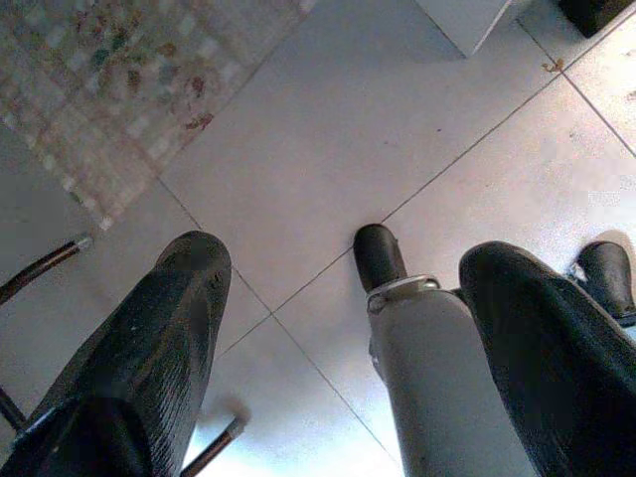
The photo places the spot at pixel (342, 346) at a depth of 67.4 centimetres.
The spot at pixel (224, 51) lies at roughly 64.9 centimetres from the camera.
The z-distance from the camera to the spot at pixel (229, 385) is 71.1 centimetres.
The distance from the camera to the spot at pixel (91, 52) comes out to 68.3 centimetres.
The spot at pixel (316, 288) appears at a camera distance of 66.7 centimetres.
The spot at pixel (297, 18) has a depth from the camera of 62.6 centimetres.
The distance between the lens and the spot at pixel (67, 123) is 70.5 centimetres.
